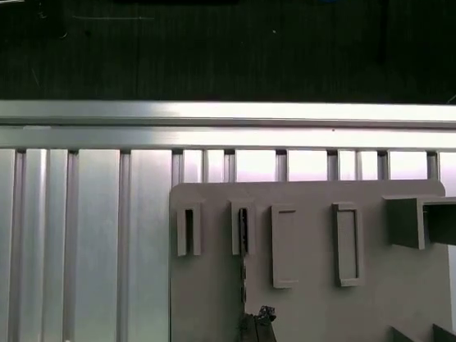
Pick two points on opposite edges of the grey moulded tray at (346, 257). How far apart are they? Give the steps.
Actual size ≈ 20.9 cm
Opposite edges: (171, 281), (449, 281)
Apparent size = 449 − 171 = 278 px
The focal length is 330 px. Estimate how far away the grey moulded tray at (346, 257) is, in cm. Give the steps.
Depth = focal length × actual size / apparent size = 330 × 20.9 / 278 = 24.8 cm
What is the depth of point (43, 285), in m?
0.239
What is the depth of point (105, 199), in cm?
24.2
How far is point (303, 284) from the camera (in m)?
0.239
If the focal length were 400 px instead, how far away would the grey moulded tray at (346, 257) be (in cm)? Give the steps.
Depth = focal length × actual size / apparent size = 400 × 20.9 / 278 = 30.1 cm
